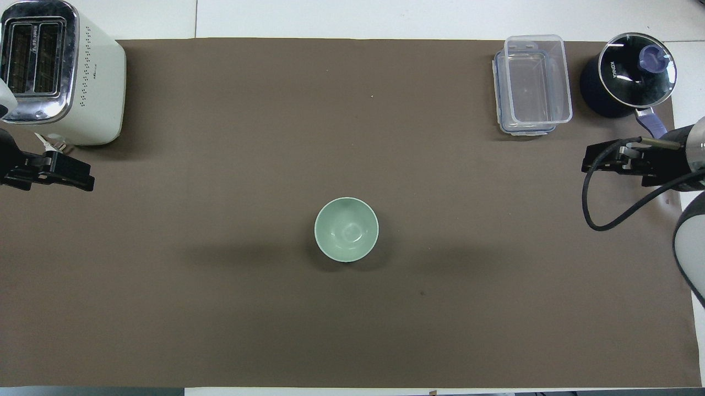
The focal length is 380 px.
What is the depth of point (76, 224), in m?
0.852
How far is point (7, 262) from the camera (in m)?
0.844
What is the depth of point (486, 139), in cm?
87.6
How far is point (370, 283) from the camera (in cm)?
83.9
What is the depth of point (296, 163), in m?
0.874
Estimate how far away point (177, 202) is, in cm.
85.1
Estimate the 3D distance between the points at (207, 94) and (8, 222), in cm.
52.8
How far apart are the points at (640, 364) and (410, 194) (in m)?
0.615
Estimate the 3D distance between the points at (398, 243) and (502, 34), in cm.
56.1
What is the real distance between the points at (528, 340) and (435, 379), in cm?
22.0
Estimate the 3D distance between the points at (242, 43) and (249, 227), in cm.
43.7
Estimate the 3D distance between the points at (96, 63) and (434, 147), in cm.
73.9
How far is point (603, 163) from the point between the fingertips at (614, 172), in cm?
10.2
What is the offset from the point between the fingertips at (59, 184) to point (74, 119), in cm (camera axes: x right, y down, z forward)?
-11.8, -13.4, 18.9
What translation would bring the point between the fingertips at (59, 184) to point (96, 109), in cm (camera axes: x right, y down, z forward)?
-10.6, -16.2, 23.3
